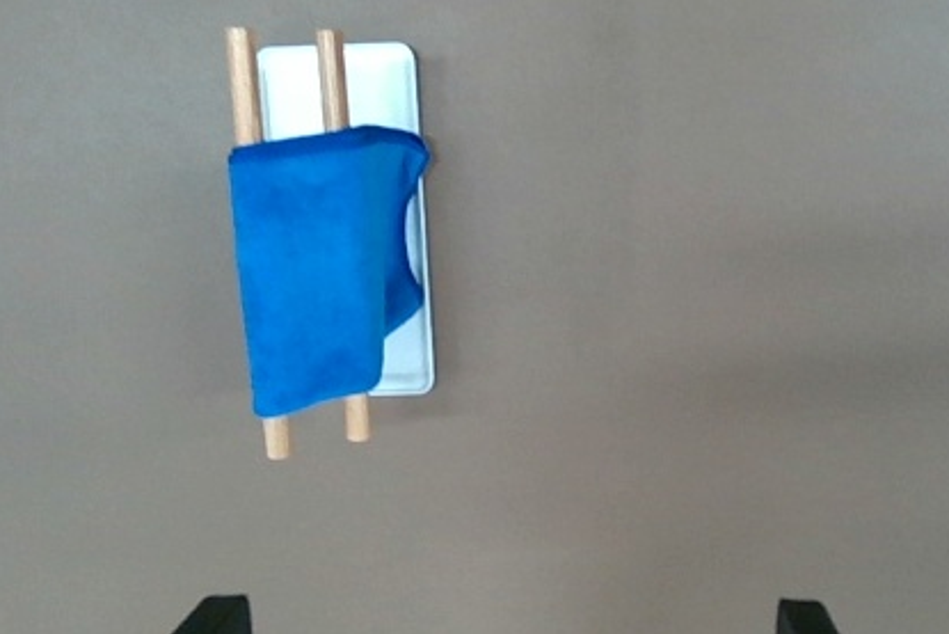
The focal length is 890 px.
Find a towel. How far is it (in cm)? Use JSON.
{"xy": [325, 280], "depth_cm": 50.8}
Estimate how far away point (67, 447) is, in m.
0.650
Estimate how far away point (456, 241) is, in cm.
62.2
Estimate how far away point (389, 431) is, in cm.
64.7
